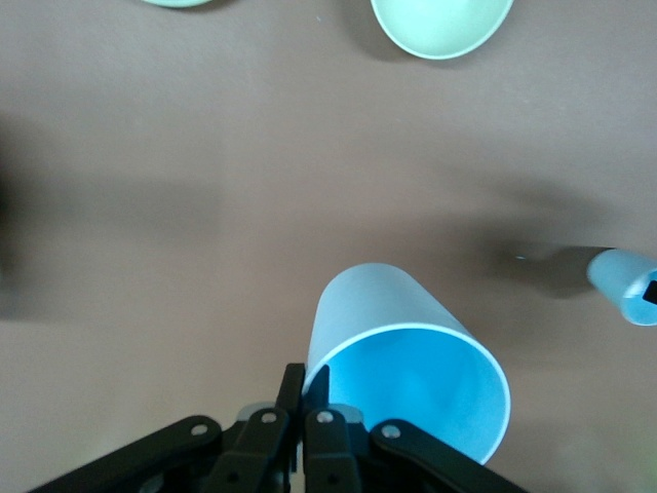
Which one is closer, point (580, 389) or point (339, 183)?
point (339, 183)

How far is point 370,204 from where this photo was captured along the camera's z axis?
1.603 feet

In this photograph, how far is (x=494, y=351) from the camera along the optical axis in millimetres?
577

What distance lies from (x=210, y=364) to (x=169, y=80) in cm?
37.7

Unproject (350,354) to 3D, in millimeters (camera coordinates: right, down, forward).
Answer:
(11, 59, 226)

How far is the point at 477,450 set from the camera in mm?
146

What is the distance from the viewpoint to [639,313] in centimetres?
45.8

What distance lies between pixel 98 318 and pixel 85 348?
0.056 m

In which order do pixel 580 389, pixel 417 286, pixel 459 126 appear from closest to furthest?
pixel 417 286, pixel 459 126, pixel 580 389

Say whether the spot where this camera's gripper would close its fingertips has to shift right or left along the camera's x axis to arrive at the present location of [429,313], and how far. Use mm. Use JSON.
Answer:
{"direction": "right", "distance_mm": 46}

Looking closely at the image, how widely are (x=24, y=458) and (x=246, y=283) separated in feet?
1.601

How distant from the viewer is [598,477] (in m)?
0.684

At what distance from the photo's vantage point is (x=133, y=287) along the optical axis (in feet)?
1.716

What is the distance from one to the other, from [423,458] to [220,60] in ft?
1.436

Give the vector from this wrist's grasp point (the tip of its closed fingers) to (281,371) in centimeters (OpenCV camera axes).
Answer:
(-6.3, 11.3, 41.6)

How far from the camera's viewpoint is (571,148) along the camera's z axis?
1.536 ft

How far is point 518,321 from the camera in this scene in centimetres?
55.8

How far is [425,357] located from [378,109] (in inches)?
12.76

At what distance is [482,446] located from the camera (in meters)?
0.145

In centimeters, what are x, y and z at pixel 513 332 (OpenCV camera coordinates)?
(26.0, 11.6, 56.5)

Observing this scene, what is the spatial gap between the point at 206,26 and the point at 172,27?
35 mm

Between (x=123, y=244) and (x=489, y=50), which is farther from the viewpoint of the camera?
(x=123, y=244)

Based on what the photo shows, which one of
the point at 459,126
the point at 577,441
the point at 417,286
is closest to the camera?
the point at 417,286

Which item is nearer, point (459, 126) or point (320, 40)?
point (320, 40)

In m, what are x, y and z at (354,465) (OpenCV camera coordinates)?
(0.005, 0.049, 0.090)

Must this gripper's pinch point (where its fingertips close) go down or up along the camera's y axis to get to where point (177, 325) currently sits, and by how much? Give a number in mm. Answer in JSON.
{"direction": "down", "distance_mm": 40}

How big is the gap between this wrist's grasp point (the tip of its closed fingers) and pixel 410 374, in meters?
0.065
